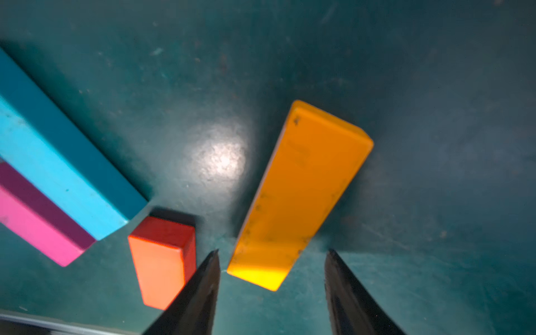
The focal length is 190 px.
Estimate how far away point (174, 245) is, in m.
0.10
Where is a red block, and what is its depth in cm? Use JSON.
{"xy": [162, 261], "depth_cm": 10.2}
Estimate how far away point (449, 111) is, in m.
0.07
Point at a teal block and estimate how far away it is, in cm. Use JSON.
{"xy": [63, 162], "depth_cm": 8.3}
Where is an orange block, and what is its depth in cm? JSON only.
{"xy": [299, 191], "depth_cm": 7.2}
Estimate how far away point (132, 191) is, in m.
0.10
